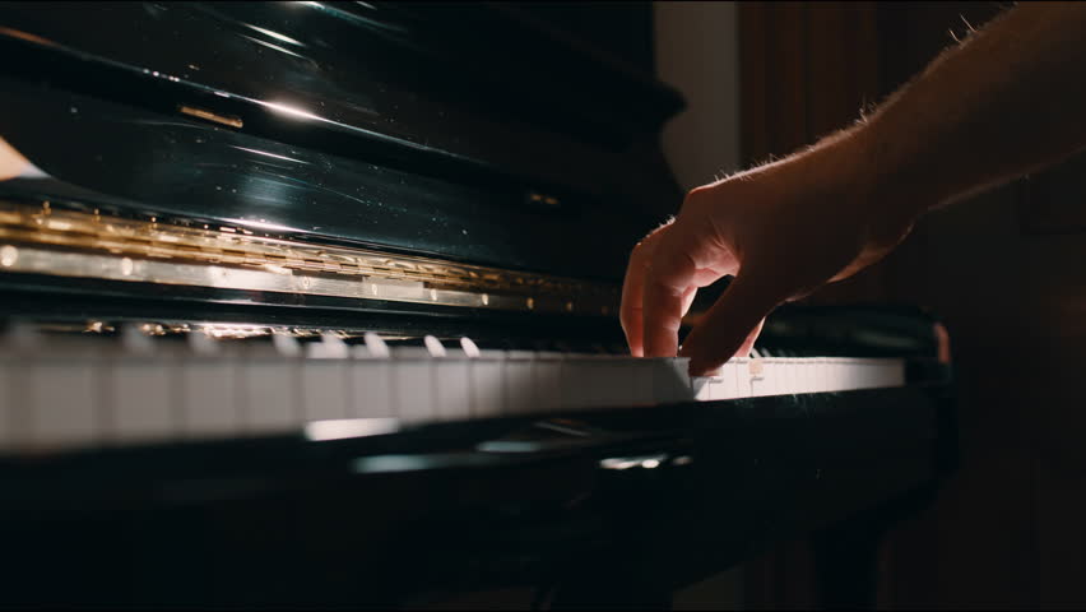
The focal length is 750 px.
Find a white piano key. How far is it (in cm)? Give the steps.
Pixel: (64, 400)
Edge pixels: (63, 444), (66, 355)
Apparent size = √((66 − 63)² + (444 − 355)²) = 89 px
Physical size ≈ 3.5 cm
Depth = focal length × physical size / apparent size = 750 × 3.5 / 89 = 29.5 cm
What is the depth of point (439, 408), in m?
0.387
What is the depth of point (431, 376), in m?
0.393
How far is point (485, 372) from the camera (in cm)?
40.9
